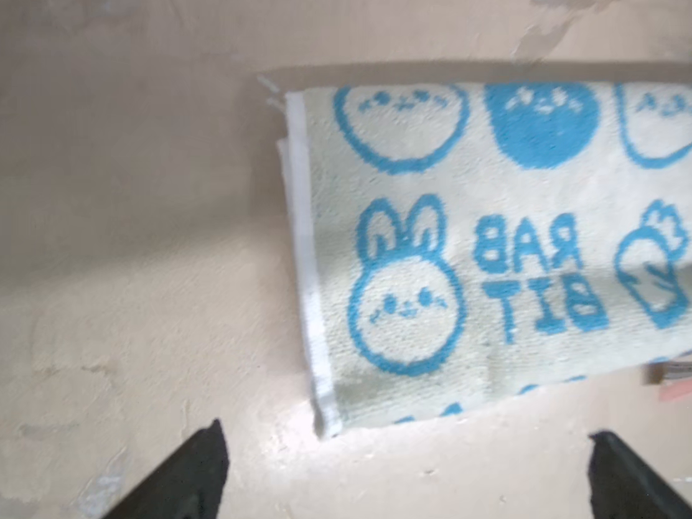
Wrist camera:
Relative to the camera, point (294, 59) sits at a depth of 0.163 m.
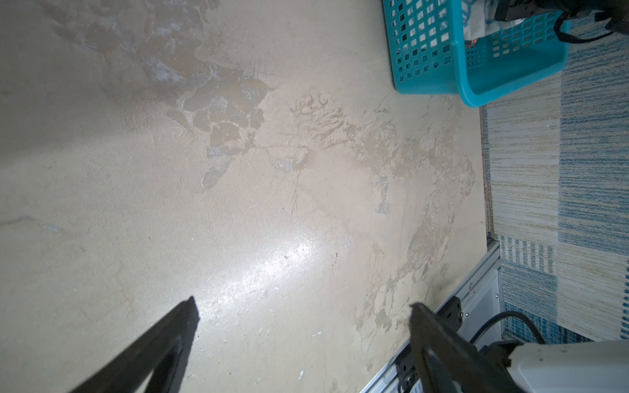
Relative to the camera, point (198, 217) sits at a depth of 0.210 m.
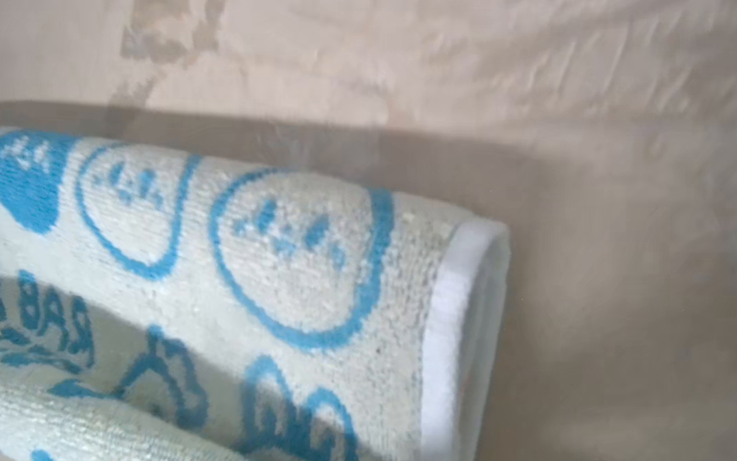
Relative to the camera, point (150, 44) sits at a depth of 0.166 m.
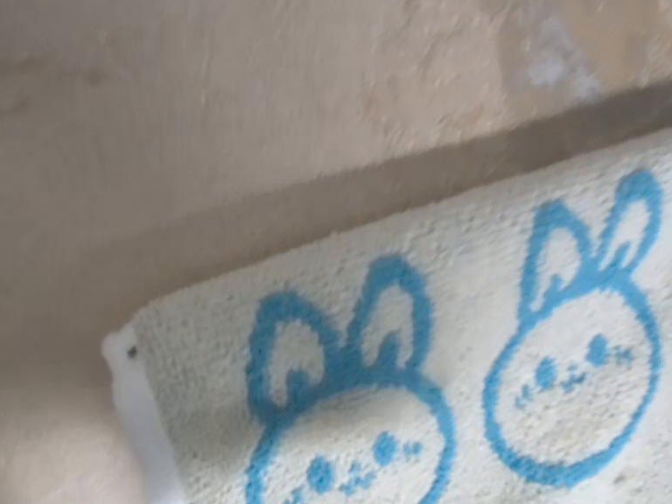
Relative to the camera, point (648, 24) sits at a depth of 0.147 m.
